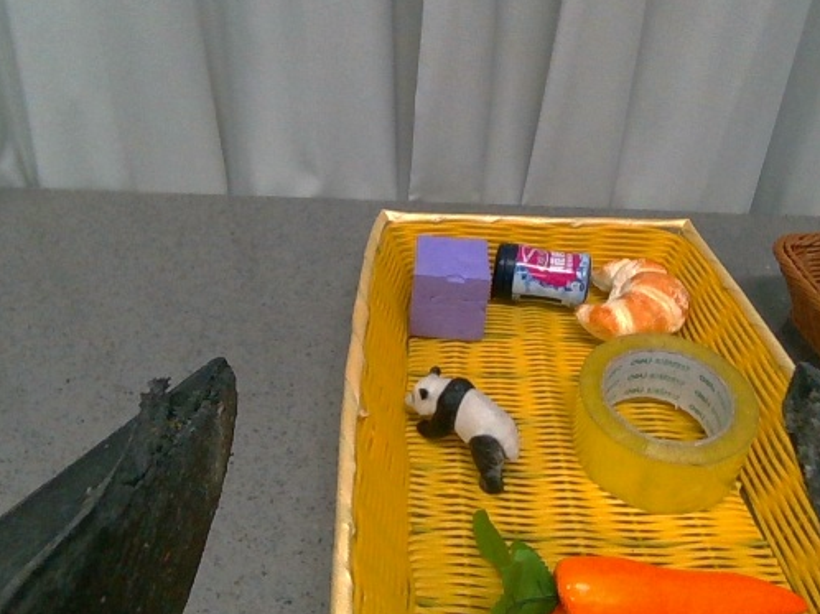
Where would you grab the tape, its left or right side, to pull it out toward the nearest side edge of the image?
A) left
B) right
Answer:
B
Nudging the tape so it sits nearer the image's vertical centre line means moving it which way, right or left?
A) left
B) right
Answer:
A
